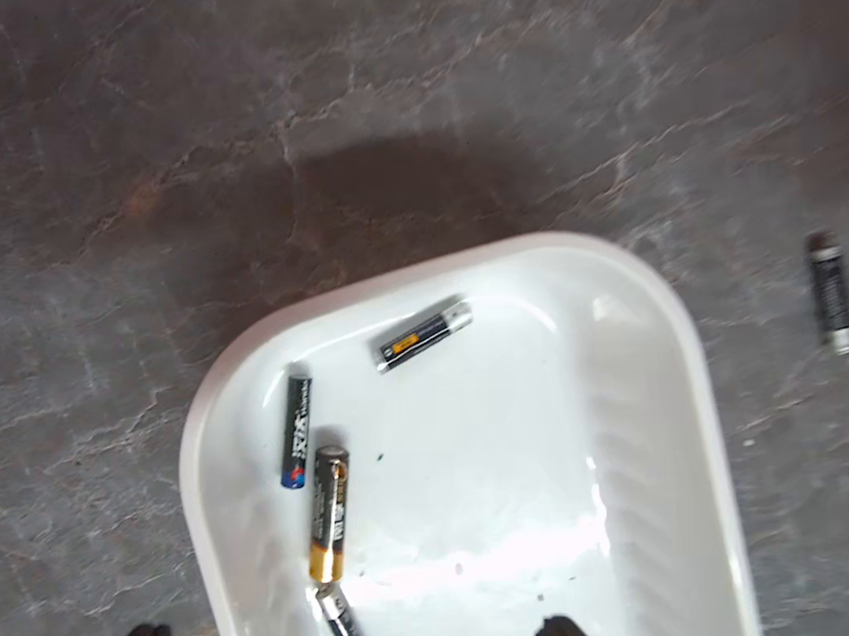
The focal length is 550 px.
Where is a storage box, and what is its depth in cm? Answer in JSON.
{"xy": [667, 445], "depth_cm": 18.8}
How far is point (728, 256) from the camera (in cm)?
23.3
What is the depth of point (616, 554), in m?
0.235
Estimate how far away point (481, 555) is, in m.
0.235
